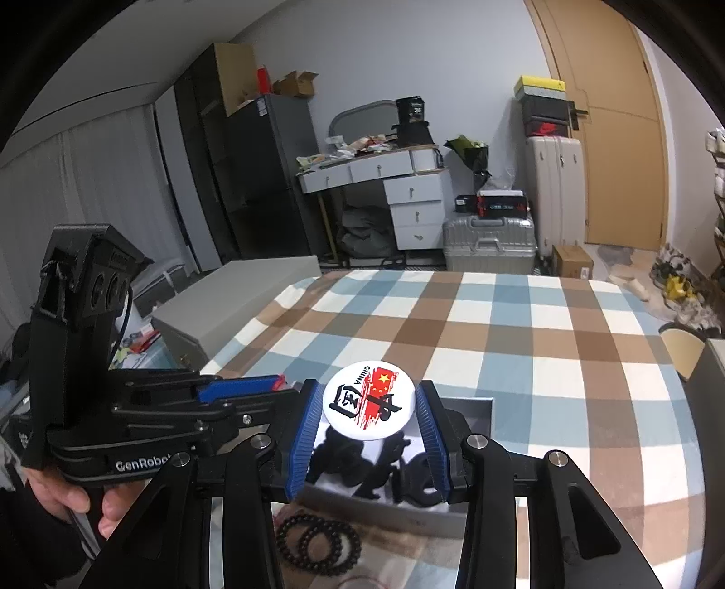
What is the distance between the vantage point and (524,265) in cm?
119.1

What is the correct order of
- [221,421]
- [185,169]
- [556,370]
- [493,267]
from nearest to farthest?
[221,421] → [556,370] → [493,267] → [185,169]

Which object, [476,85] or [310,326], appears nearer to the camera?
[310,326]

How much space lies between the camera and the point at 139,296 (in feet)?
3.96

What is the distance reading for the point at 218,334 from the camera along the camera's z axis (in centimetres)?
45.4

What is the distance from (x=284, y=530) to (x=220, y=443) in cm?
12.3

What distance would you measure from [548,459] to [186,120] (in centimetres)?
319.0

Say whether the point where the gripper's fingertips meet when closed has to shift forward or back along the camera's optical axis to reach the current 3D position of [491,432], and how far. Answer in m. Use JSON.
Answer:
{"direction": "forward", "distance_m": 0.039}

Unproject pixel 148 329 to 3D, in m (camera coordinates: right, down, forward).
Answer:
(-0.862, 0.057, 0.837)

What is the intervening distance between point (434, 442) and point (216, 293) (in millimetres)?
666

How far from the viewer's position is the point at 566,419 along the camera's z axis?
209 mm

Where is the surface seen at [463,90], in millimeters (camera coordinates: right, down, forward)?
(616, -1485, 1330)

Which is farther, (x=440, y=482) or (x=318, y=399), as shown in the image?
(x=318, y=399)

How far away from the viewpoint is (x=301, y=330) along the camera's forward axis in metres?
0.46

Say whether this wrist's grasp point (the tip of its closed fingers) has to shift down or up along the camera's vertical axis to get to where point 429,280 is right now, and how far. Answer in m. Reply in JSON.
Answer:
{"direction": "up", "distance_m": 0.102}

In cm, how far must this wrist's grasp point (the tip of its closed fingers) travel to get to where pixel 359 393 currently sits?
1.1

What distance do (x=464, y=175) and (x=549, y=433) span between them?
183.2 centimetres

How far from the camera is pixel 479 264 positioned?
128.2 centimetres

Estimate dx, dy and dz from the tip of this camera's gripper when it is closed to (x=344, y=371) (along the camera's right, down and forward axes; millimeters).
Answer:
(-13, -10, 1)

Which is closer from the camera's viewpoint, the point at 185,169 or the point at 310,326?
the point at 310,326

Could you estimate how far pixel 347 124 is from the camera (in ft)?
5.64

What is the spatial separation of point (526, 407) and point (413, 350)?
164 millimetres

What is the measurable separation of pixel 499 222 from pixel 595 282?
0.86 m

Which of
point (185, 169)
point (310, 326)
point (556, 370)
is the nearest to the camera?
point (556, 370)

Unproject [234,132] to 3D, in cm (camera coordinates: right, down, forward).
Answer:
(-106.9, -143.6, 165.4)

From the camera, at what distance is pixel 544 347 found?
0.30m

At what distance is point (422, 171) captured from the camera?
4.647 feet
